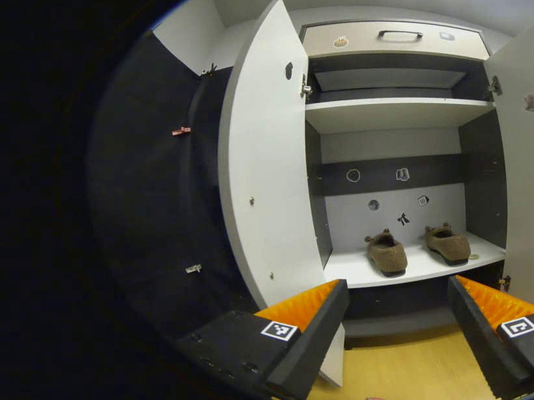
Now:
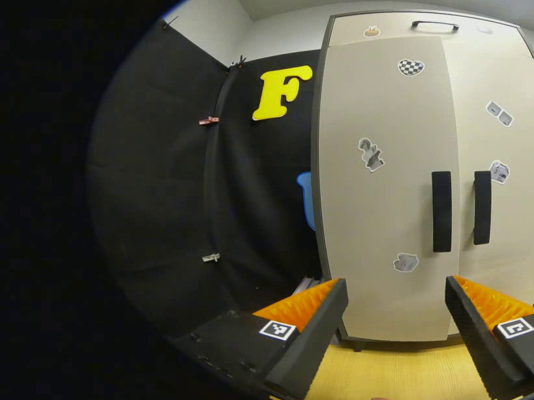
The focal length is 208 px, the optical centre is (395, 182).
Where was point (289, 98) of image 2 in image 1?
hidden
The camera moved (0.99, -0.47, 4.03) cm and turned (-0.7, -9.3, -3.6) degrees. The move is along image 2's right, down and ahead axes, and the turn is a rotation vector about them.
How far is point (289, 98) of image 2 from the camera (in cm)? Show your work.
Same point in image 1: hidden, so can't triangulate
Depth ≈ 82.3 cm
